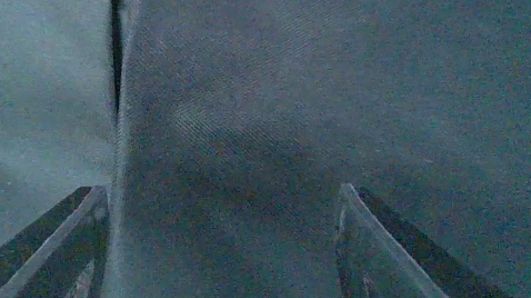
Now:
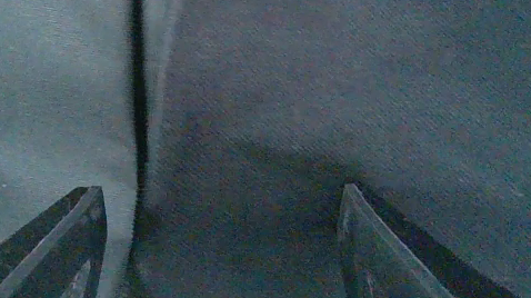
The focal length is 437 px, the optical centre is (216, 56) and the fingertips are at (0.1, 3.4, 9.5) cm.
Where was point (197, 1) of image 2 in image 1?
[152, 11]
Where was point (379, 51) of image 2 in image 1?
[304, 46]
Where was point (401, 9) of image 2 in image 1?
[320, 12]
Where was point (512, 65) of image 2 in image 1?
[409, 54]
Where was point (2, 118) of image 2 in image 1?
[8, 124]
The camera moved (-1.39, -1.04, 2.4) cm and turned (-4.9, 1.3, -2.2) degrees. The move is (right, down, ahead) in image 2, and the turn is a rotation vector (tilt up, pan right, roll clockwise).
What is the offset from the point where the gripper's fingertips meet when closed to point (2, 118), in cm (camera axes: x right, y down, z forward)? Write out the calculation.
Match in image 1: (8, 124)
Lens distortion: small
Corrected for the turn = (8, 124) rotated by (4.9, -1.3, 2.2) degrees = (-4, 78)
Parallax in y = 78 - 118 = -40 px
Pixels from centre = 78 - 56 = 22 px
Depth = (focal length * move down - pixels from centre * move ahead) / parallax = (437 * (-1.04) - 22 * 2.4) / (-40) = (-454.48 - 52.8) / (-40) = -507.28 / (-40) = 12.7 cm
Right of the camera = (x - centre x) * depth / focal length = (2 - 216) * 12.7 / 437 = -6.2 cm
Down from the camera = (y - centre y) * depth / focal length = (118 - 56) * 12.7 / 437 = 1.8 cm
Offset = (right, down, depth) - fingertips = (-6.2, 1.8, 12.7) - (0.1, 3.4, 9.5) = (-6.3, -1.6, 3.2) cm
Is that point where the fingertips would close? no
